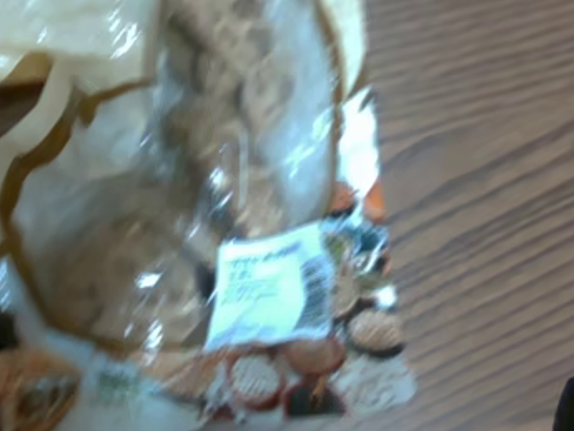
**Give me the range from the camera to pixel (158,188).
(A) 0.047 m
(B) 0.084 m
(C) 0.150 m**
C

**For this image, is the camera closer to pixel (268,110) or not, when compared with pixel (395,122)?
(A) Yes
(B) No**
A

**How far does pixel (395,300) lie from the point of view of this shot?
(A) 0.208 m
(B) 0.082 m
(C) 0.130 m
(D) 0.051 m**
A

**Estimate depth: pixel (519,406).
(A) 0.223 m
(B) 0.136 m**
A

**Calculate the distance from pixel (268,110) to pixel (488,371).
(A) 0.137 m
(B) 0.063 m**
A

